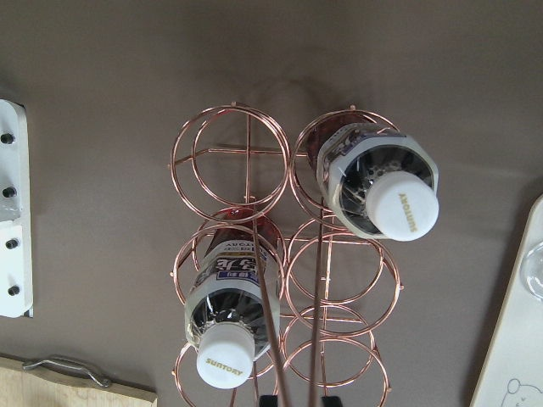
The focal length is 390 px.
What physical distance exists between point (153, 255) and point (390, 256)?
26.0 centimetres

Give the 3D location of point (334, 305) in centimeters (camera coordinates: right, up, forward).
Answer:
(6.8, -10.9, 43.0)

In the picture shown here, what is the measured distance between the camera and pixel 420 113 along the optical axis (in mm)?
371

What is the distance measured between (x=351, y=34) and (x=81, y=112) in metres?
0.286

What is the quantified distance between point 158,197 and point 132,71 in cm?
13.2

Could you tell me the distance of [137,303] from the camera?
46.6 centimetres

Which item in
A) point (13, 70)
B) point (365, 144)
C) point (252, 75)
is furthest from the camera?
point (13, 70)

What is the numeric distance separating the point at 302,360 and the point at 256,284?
0.811 feet

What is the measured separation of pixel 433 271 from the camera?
408mm

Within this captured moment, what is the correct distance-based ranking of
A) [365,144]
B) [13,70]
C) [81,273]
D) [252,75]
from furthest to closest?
[81,273] > [13,70] > [252,75] > [365,144]

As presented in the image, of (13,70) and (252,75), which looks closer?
(252,75)

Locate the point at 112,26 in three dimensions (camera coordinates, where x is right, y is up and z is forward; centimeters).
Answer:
(-15.8, 17.8, 39.1)

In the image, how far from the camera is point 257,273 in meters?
0.261

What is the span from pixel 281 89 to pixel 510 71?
0.679ft

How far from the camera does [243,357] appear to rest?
20.6cm

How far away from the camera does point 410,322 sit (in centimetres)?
42.5

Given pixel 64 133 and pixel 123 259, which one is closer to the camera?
pixel 64 133

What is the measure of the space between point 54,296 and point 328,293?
331 millimetres

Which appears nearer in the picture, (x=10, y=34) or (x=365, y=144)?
(x=365, y=144)

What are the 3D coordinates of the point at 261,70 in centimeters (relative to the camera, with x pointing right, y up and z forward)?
(-1.0, 13.1, 38.1)

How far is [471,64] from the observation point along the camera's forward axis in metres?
0.355

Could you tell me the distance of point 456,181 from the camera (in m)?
0.382

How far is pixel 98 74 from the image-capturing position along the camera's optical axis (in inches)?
15.92
